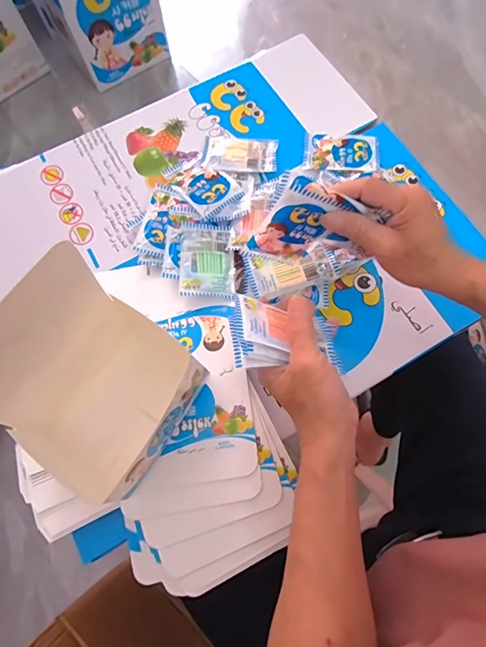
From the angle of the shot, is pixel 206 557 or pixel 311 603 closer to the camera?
pixel 311 603

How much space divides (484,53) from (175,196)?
1444 mm

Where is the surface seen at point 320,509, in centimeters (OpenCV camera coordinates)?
(6.2, 14.9, 32.7)

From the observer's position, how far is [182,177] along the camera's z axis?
1.746ft

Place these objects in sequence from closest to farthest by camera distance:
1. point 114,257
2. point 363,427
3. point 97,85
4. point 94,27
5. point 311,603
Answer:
point 311,603, point 114,257, point 363,427, point 94,27, point 97,85

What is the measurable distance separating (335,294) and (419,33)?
1388mm

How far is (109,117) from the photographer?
140.3cm

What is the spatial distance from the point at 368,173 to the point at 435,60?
3.849 feet

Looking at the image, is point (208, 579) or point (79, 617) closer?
point (208, 579)

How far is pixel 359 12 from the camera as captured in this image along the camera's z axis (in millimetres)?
1398

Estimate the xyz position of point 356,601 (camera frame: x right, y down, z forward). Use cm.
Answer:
(8.7, 21.3, 31.4)

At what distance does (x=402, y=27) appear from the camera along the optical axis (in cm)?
140.2

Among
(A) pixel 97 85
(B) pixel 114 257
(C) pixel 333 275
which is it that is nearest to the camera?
(C) pixel 333 275

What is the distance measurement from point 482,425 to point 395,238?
0.348 metres

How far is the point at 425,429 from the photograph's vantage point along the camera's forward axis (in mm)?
545

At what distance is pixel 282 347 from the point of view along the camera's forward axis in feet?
1.178

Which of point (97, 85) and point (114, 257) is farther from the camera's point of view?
point (97, 85)

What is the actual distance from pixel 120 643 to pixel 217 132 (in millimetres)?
662

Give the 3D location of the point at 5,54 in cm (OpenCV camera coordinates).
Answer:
(-72.9, -82.6, 122.2)

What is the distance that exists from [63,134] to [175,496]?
1.486 meters

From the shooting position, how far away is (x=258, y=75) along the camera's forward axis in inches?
23.15

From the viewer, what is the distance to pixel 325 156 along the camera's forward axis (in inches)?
21.03

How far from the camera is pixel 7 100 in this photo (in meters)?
1.335
